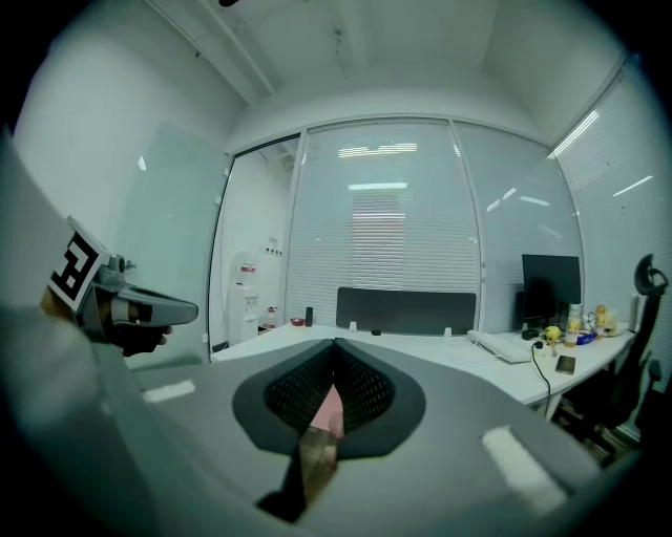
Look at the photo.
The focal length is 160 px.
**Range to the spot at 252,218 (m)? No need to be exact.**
2.3 m.

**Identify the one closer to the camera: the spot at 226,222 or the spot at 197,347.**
The spot at 197,347.

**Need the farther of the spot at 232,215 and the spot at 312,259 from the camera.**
The spot at 232,215.

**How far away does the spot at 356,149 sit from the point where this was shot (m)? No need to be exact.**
1.0 m.

